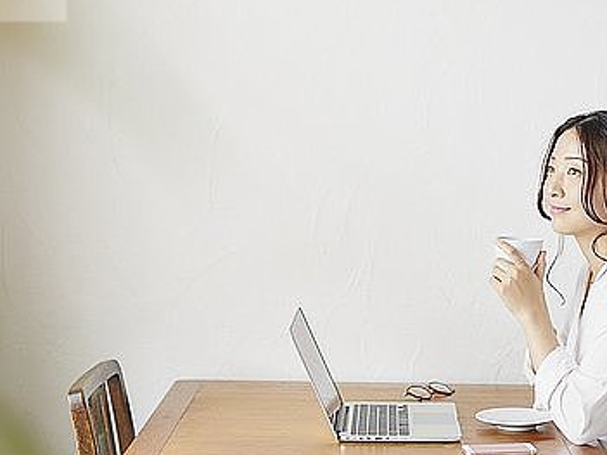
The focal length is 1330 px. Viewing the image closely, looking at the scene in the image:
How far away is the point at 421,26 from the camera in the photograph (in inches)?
121

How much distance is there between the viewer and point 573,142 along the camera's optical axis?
2.53 m

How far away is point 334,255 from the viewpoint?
3.11 metres

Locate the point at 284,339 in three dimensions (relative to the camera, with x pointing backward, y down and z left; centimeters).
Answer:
(-313, 26, 4)

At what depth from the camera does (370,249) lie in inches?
122

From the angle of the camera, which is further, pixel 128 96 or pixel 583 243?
pixel 128 96

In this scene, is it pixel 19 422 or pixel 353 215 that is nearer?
pixel 19 422

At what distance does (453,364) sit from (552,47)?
2.52 feet

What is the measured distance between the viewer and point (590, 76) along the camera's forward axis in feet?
10.0

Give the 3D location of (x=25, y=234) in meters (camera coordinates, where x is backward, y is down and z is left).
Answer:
(-3.15, 0.02, 0.66)

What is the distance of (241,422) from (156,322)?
0.56 m

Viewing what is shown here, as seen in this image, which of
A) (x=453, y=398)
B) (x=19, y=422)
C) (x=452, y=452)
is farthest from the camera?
(x=453, y=398)

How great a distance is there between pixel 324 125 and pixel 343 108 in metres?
0.06

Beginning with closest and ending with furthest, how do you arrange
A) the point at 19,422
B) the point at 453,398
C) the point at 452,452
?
the point at 19,422
the point at 452,452
the point at 453,398

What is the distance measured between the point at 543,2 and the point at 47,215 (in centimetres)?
126

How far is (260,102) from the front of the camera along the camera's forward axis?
3.09 meters

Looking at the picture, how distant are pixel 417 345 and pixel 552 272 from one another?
1.17ft

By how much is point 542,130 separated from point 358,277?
543mm

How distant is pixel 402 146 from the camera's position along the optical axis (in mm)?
3083

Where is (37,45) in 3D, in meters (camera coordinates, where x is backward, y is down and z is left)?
(-3.13, -0.42, 0.62)

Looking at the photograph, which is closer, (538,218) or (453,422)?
(453,422)

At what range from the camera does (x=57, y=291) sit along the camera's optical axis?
316 centimetres

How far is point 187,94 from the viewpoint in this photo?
3.10 m
